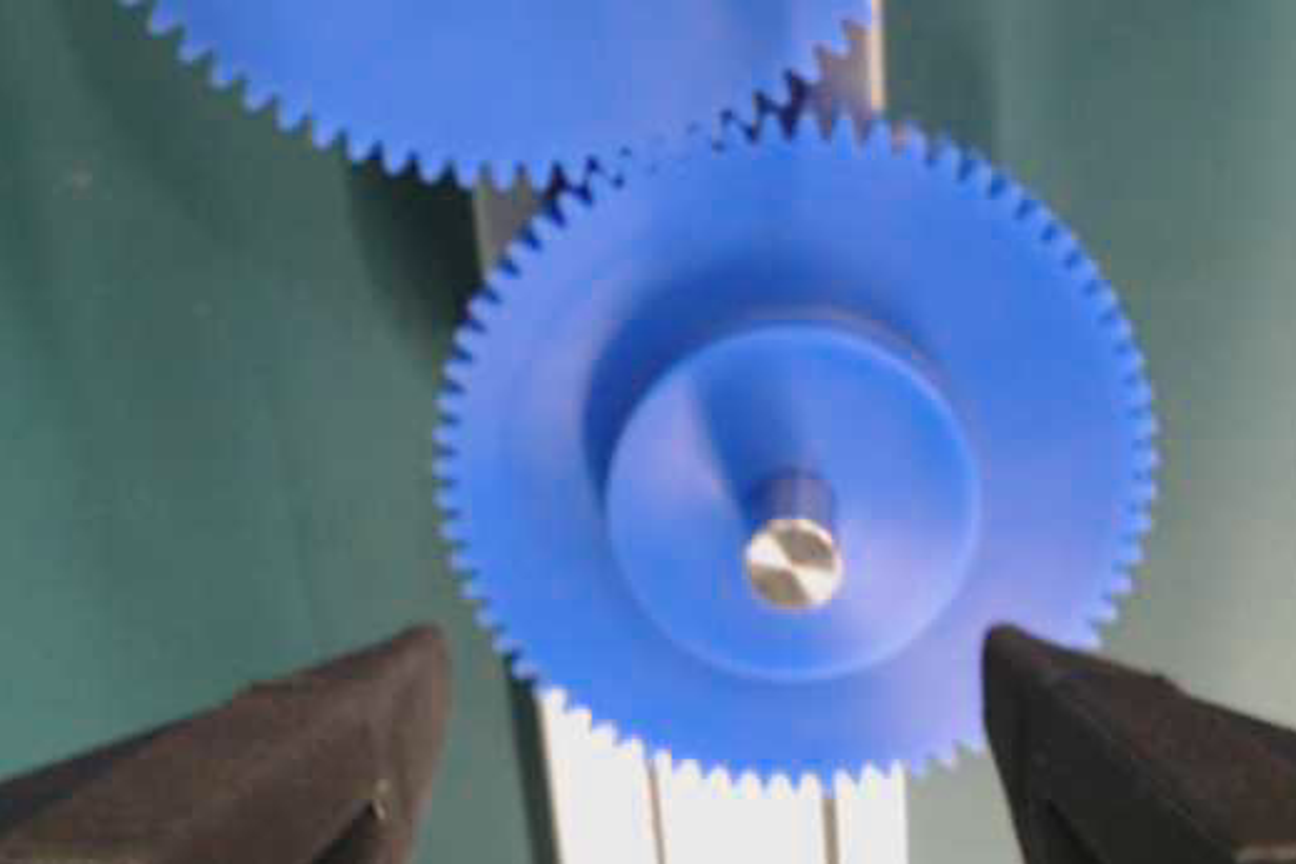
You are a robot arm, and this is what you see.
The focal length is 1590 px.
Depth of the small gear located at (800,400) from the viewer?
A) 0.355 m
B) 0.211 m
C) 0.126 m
B
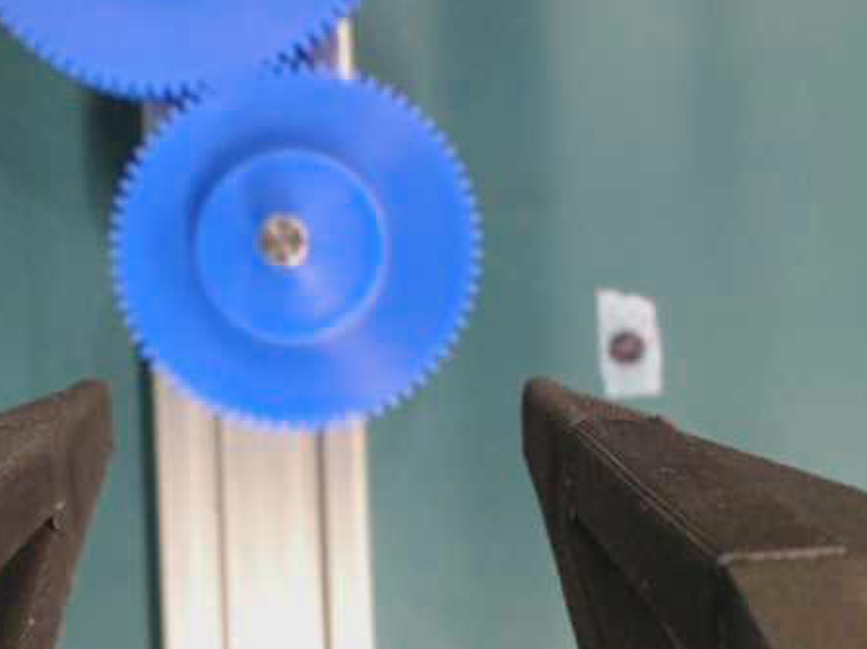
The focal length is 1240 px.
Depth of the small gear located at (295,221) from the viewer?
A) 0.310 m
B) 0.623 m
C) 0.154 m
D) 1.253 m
A
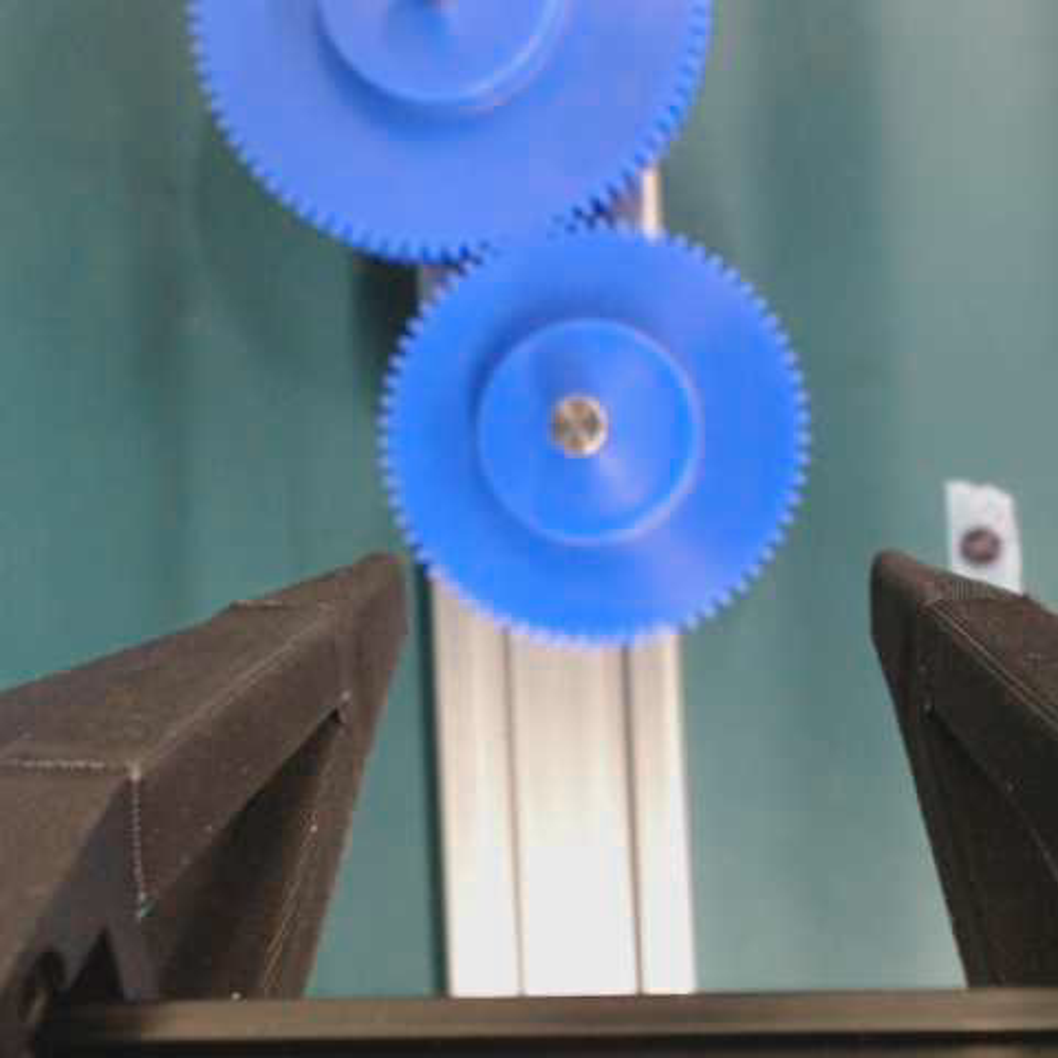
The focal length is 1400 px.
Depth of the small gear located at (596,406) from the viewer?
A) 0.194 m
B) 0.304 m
B
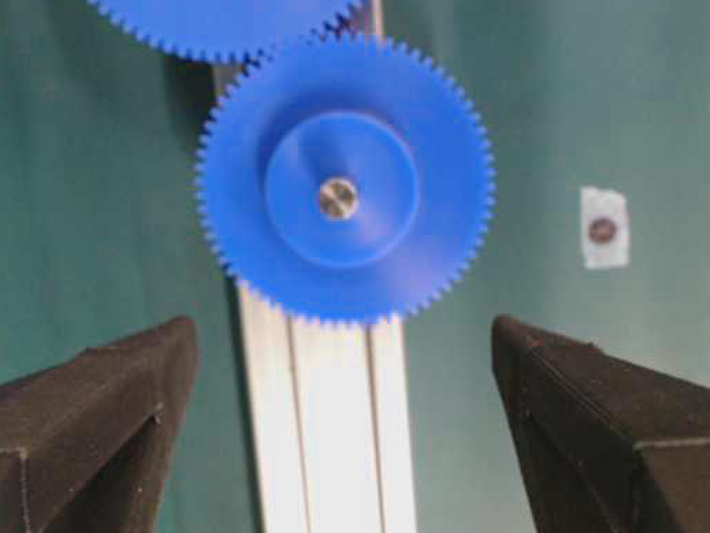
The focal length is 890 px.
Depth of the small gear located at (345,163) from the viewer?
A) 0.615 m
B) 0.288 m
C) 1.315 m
B
